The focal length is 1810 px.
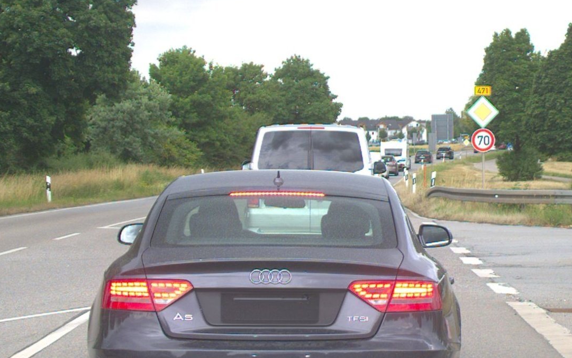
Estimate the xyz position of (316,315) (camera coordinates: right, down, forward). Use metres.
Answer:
(0.14, 0.60, 8.10)

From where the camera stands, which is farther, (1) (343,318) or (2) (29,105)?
(2) (29,105)

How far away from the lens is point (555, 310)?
57.0 ft

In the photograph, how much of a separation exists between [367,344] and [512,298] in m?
11.1

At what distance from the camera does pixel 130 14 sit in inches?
2854

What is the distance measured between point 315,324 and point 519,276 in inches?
591

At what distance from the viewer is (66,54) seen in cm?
6990

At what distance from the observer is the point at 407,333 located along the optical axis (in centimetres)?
805

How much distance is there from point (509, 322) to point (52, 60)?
55.2 metres

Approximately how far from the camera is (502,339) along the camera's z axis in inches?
578

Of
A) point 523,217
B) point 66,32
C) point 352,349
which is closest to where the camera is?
point 352,349

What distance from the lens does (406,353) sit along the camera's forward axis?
8087 millimetres

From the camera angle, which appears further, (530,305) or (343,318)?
(530,305)

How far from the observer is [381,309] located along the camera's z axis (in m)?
8.10

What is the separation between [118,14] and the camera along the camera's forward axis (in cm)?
7177

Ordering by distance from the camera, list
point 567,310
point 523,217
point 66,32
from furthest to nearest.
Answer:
1. point 66,32
2. point 523,217
3. point 567,310

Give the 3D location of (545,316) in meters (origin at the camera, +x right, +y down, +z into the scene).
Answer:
(2.41, 1.27, 16.77)

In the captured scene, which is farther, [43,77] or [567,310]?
[43,77]

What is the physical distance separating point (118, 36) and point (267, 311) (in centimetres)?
6432

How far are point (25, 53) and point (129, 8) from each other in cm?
883

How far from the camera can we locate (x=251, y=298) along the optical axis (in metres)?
8.06

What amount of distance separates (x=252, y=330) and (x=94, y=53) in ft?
212

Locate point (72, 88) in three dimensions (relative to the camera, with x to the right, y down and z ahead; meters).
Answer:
(-8.42, -3.56, 72.06)
